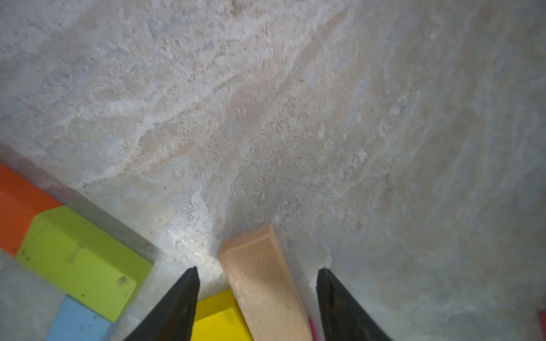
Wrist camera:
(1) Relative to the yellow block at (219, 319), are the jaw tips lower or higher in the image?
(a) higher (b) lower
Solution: a
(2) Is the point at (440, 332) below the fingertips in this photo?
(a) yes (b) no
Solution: a
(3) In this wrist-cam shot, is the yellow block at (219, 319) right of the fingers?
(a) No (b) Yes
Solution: a
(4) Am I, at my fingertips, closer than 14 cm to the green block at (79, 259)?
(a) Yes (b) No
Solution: a
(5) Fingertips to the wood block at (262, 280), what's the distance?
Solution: 0.005 m
